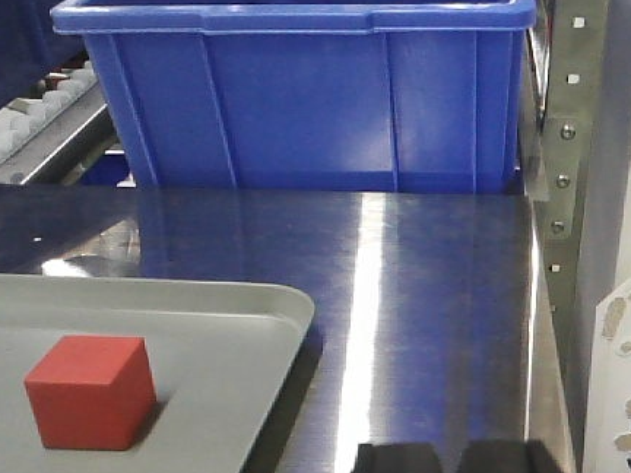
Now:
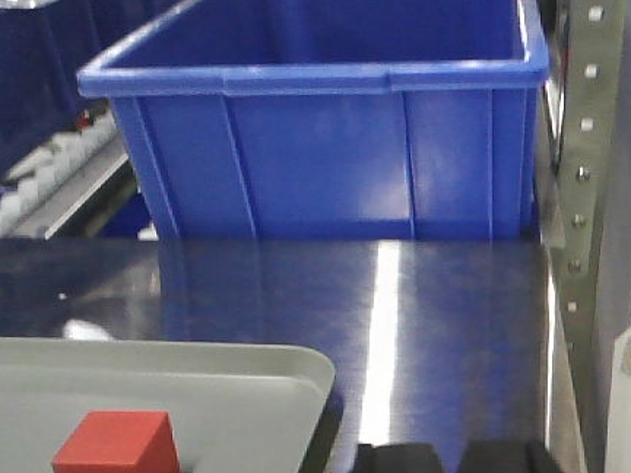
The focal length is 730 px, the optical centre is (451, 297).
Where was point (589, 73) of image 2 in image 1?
[576, 25]
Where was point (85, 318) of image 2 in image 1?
[63, 260]
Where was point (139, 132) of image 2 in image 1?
[116, 71]
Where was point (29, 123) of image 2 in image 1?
[3, 75]
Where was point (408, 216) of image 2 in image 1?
[391, 168]
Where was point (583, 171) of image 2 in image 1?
[568, 128]
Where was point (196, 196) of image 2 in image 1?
[174, 143]
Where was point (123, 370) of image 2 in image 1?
[98, 305]
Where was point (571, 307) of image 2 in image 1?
[555, 268]
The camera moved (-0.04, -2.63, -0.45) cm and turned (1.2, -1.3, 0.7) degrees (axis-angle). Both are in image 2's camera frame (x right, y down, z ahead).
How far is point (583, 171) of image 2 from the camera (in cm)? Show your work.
Same point in image 1: (568, 128)
Lens distortion: small
With the camera's turn undone = (568, 128) rotated by (-1.2, 1.3, -0.7) degrees = (582, 142)
Disparity in y = 142 - 171 = -29 px
Pixels from centre = 142 - 297 = -155 px
Depth = (focal length · move down - pixels from centre · move ahead) / disparity = (730 · (-2.63) - (-155) · (-0.45)) / (-29) = (-1919.9 - 69.75) / (-29) = -1989.65 / (-29) = 68.6 cm
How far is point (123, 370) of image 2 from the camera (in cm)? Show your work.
Same point in image 1: (98, 305)
Lens distortion: small
With the camera's turn undone = (98, 305) rotated by (-1.2, 1.3, -0.7) degrees = (118, 324)
Disparity in y = 324 - 370 = -46 px
Pixels from centre = 324 - 297 = 27 px
Depth = (focal length · move down - pixels from centre · move ahead) / disparity = (730 · (-2.63) - 27 · (-0.45)) / (-46) = (-1919.9 - (-12.15)) / (-46) = -1907.75 / (-46) = 41.5 cm
